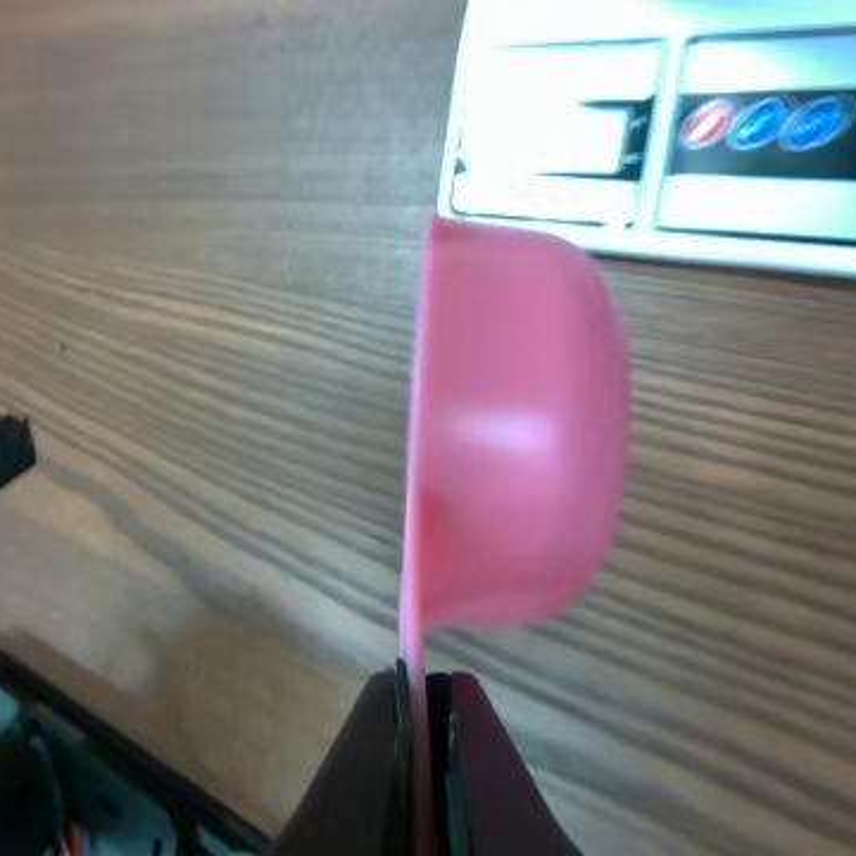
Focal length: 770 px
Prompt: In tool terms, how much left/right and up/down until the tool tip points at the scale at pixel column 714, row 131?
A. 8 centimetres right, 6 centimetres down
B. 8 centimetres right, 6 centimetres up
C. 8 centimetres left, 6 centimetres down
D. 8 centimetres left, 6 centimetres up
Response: B

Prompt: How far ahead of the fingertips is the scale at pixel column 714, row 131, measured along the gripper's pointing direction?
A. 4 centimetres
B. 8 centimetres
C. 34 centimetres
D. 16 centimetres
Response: D

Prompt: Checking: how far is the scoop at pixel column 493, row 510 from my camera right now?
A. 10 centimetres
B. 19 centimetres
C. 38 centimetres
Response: A

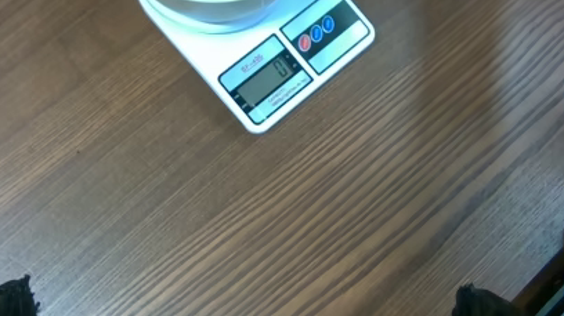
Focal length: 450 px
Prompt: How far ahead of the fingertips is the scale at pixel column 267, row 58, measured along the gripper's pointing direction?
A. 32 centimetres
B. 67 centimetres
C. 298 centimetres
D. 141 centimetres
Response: A

